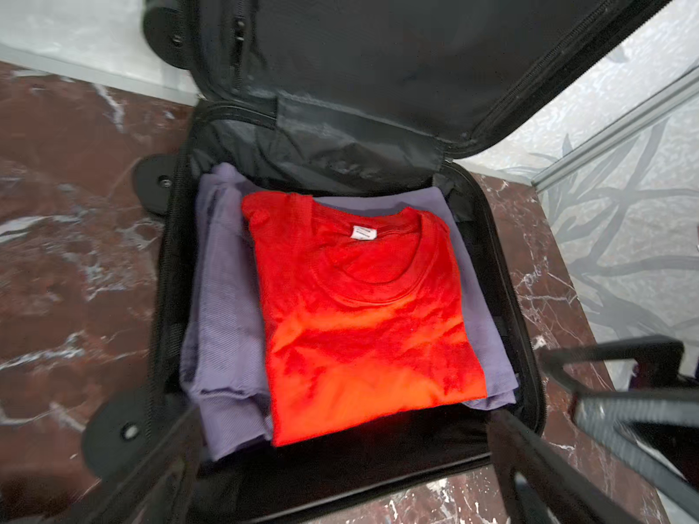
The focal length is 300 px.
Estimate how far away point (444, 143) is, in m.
0.40
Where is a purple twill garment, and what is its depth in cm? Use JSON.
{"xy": [223, 350], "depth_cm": 21.4}
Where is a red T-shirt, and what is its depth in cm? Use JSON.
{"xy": [368, 350], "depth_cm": 27.6}
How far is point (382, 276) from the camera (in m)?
0.33
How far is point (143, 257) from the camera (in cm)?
29.9
